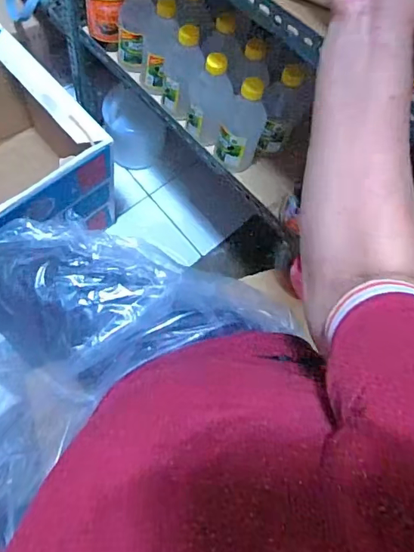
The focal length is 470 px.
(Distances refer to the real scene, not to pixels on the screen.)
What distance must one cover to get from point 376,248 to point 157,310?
279 mm

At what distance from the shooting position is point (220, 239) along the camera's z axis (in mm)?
1111

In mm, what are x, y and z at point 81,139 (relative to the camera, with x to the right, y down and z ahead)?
(-222, -239, 768)

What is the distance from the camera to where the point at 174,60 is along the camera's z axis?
654mm

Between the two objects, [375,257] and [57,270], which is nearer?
[375,257]

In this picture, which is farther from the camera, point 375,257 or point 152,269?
point 152,269

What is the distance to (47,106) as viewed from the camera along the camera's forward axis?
29.99 inches

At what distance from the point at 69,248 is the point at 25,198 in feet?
0.708

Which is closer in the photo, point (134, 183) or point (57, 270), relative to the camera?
point (57, 270)

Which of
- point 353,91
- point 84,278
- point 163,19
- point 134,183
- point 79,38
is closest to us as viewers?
point 353,91

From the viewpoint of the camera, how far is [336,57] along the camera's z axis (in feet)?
1.042

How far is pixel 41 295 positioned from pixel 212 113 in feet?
1.144

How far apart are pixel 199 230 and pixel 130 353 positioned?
601mm

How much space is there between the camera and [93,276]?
555mm

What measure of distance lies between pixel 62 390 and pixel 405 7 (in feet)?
1.717

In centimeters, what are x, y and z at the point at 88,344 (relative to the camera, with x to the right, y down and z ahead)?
(-14.1, 7.4, 56.8)

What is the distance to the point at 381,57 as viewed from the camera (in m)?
0.303

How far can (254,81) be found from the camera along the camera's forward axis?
0.572m

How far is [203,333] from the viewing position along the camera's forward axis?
542mm

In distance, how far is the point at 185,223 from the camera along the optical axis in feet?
3.651

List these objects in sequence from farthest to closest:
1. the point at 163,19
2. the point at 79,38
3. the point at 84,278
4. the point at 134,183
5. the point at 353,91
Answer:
the point at 134,183 → the point at 79,38 → the point at 163,19 → the point at 84,278 → the point at 353,91

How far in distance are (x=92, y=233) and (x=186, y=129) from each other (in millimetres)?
249

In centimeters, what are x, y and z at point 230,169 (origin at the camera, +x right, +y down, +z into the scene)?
(3.4, -16.8, 71.2)
